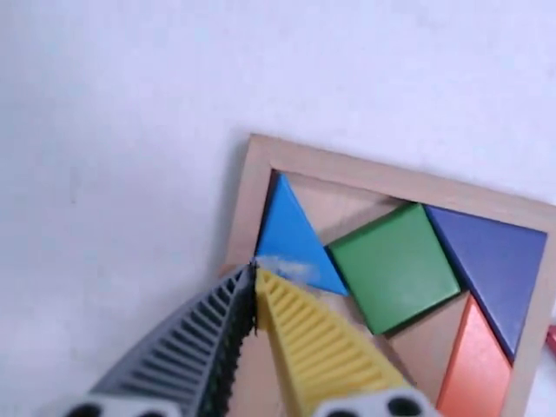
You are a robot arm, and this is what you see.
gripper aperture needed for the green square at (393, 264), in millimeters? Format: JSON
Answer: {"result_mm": 34}
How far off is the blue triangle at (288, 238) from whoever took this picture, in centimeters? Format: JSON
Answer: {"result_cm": 13.2}
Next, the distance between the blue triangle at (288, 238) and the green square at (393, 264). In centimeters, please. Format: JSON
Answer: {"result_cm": 3.7}
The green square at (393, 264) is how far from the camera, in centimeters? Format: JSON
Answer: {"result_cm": 13.4}
